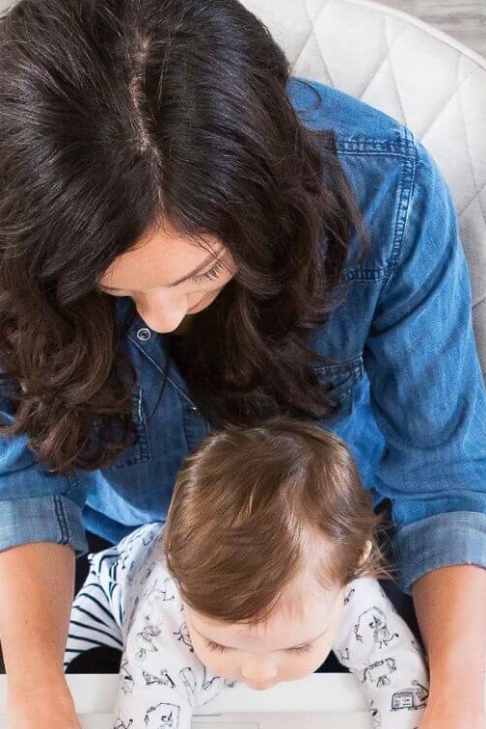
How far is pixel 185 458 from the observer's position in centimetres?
105

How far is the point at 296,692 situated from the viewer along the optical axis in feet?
3.12

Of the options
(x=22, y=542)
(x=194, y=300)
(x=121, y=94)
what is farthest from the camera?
(x=22, y=542)

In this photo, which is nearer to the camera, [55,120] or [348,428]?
[55,120]

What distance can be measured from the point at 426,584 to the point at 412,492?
0.26 feet

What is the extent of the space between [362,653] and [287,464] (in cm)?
20

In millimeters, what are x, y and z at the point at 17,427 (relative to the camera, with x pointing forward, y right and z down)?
(1010, -182, 51)

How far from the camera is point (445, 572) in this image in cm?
103

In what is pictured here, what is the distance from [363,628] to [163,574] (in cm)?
18

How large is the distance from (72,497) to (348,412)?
255mm

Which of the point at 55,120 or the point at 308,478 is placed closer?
the point at 55,120

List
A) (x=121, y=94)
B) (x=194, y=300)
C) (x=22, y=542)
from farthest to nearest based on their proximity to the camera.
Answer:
(x=22, y=542), (x=194, y=300), (x=121, y=94)

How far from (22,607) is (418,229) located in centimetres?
44

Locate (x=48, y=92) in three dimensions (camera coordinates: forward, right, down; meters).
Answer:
(0.74, -0.11, -0.16)

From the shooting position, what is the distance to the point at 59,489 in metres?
1.08

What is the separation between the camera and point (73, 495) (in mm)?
1106

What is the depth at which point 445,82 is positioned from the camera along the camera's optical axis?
1214mm

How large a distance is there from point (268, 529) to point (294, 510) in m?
0.03

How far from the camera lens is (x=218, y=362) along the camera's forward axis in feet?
3.28

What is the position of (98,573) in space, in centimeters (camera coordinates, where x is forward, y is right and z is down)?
(119, -14, 20)

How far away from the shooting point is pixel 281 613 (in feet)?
2.93

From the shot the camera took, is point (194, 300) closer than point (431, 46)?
Yes

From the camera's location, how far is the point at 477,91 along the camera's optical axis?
3.96 ft
